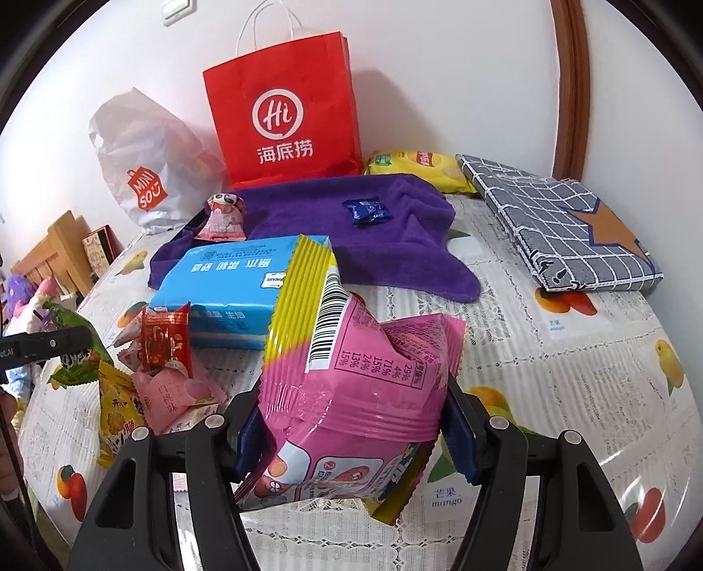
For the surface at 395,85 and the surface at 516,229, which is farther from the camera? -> surface at 395,85
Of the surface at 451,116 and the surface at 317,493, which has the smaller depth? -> surface at 317,493
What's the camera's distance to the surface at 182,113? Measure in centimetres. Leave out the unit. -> 39.0
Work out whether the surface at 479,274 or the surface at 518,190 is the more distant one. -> surface at 518,190
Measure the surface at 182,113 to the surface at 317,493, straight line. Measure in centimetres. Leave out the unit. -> 67.4
